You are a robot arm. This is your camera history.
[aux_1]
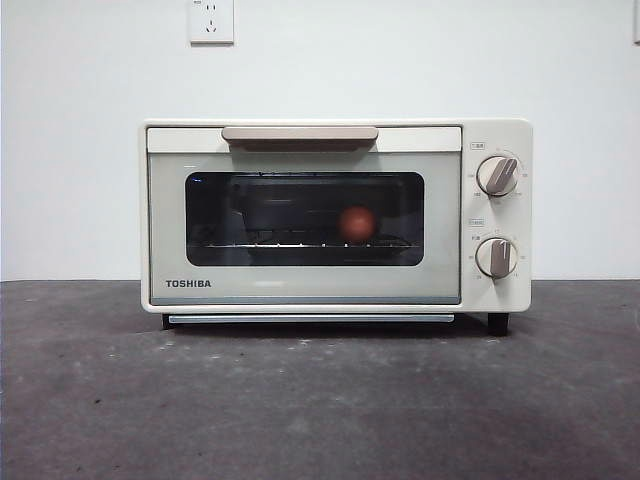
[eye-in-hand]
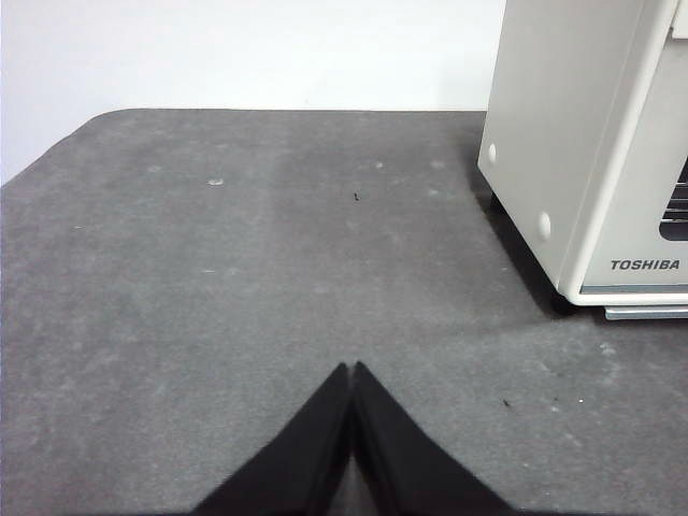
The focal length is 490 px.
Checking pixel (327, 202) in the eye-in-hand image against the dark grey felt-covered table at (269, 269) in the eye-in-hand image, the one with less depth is the dark grey felt-covered table at (269, 269) in the eye-in-hand image.
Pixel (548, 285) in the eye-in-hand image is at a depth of 35.9 cm.
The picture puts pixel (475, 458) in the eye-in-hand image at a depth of 24.0 cm.
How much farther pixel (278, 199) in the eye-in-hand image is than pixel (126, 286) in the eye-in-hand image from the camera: 11.9 cm.
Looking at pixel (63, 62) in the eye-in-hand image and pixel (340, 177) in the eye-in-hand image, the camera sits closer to pixel (340, 177) in the eye-in-hand image.
